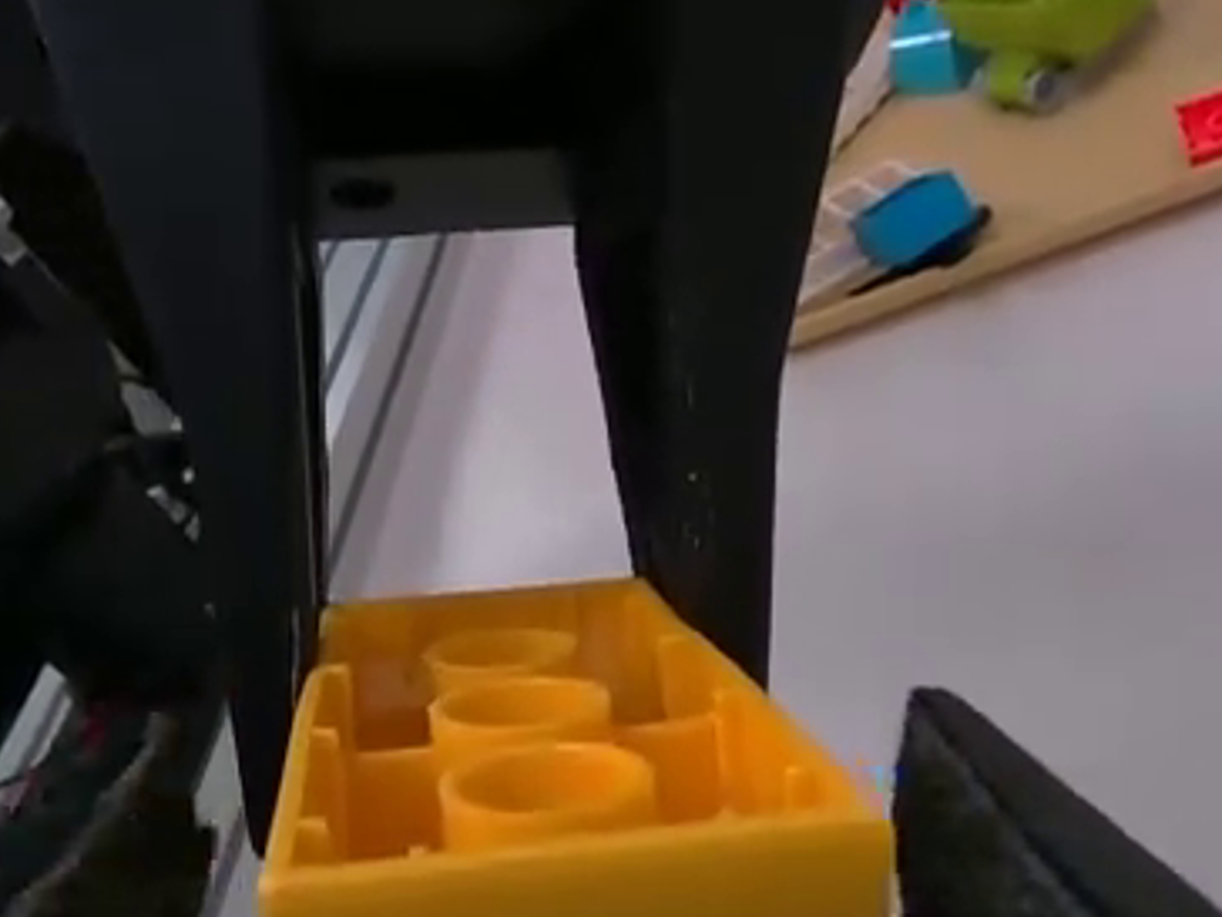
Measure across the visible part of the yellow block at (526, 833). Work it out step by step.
Actual span ≈ 3.1 cm
Opposite edges: (269, 847), (883, 815)
Apparent span = sqrt((883 - 269)^2 + (847 - 815)^2) = 615 px
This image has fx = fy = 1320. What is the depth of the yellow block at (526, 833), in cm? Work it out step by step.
Depth = focal length * actual span / apparent span = 1320 * 3.1 / 615 = 6.7 cm
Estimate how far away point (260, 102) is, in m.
0.107
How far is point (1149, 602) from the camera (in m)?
0.331
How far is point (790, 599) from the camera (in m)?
0.398
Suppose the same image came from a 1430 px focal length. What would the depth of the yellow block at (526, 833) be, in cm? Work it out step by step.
Depth = focal length * actual span / apparent span = 1430 * 3.1 / 615 = 7.2 cm
